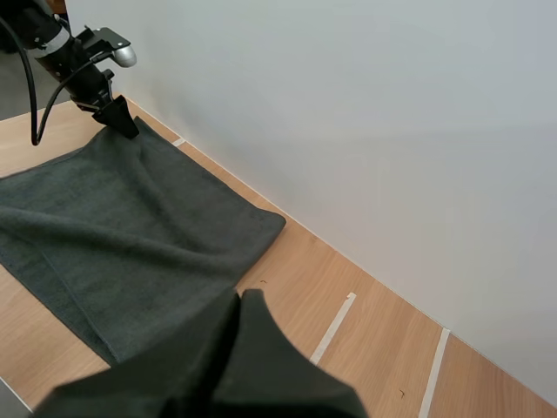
Which is at a greater distance from the camera, the spot at <245, 362> or the spot at <211, 291>?
[A] the spot at <211, 291>
[B] the spot at <245, 362>
Answer: [A]
I'm trying to tell which is farther from the camera, the spot at <516, 198> or the spot at <429, 293>.
[A] the spot at <429, 293>
[B] the spot at <516, 198>
Answer: [A]
What is the direct line distance between the spot at <211, 291> and the spot at <429, 293>?
[A] 70.7 centimeters
[B] 34.9 centimeters
Answer: [B]
From this vantage point, how far off is the spot at <138, 68>?
[A] 119.6 centimeters
[B] 66.0 centimeters
Answer: [B]
How far back is the spot at <204, 165> relative to the spot at <320, 353>, as seen by the camera?
[A] 18.0 centimeters
[B] 30.2 centimeters
Answer: [A]
